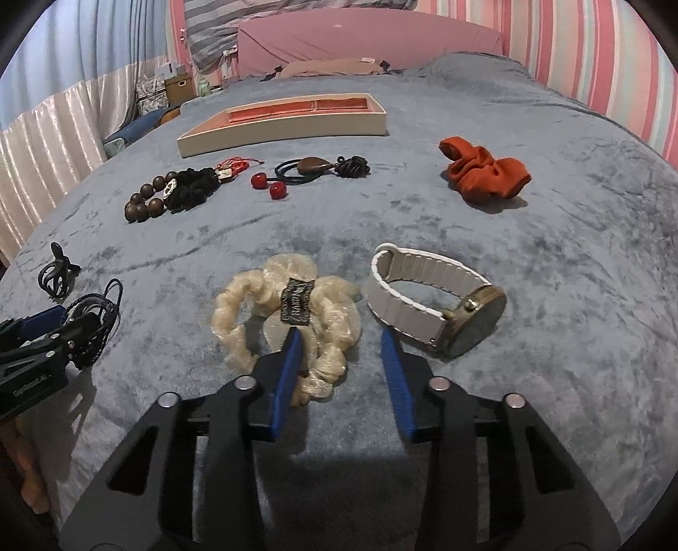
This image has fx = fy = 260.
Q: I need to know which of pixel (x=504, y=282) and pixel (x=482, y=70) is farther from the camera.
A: pixel (x=482, y=70)
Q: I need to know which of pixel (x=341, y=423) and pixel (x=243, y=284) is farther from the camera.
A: pixel (x=243, y=284)
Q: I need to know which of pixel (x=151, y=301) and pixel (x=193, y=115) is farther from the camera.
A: pixel (x=193, y=115)
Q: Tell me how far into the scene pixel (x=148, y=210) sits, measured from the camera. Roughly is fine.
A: 0.22 metres
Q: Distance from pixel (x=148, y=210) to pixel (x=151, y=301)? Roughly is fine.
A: 0.14 metres
